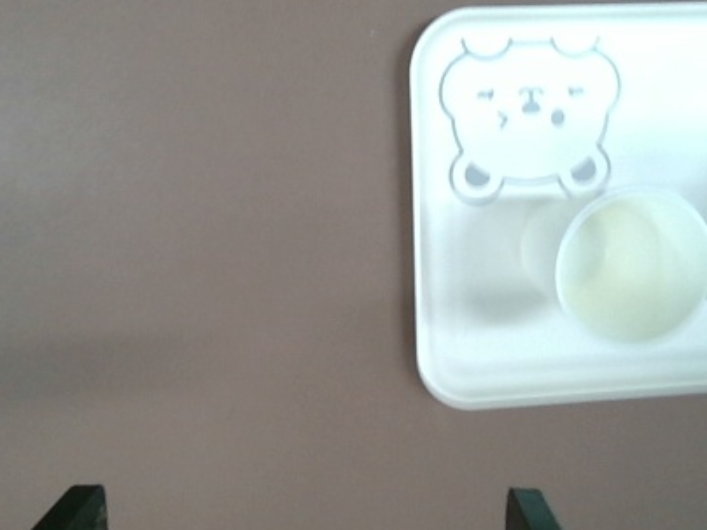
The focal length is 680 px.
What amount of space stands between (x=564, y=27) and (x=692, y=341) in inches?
7.99

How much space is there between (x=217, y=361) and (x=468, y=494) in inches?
6.86

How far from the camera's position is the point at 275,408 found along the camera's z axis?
15.71 inches

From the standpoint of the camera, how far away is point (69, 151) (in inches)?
14.40

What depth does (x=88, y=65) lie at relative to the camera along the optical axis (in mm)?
359

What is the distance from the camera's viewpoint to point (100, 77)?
1.184 feet

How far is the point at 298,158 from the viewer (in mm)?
377

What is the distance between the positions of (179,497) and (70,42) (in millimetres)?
265

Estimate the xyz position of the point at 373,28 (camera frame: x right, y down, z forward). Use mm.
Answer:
(11, -128, 369)

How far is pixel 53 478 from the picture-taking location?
1.294 ft

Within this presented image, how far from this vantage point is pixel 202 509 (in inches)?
15.96

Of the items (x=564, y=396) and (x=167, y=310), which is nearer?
(x=167, y=310)

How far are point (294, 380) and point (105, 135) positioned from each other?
17.3 cm

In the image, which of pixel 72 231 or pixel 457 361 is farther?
pixel 457 361

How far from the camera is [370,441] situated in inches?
16.03

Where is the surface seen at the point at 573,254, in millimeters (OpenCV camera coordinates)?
(128, -6, 395)

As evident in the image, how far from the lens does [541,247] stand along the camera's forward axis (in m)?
0.392

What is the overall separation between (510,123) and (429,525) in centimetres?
24.8

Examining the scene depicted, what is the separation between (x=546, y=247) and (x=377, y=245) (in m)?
0.098

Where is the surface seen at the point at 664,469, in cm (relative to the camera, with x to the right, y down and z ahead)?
(19.6, 12.9, 42.7)
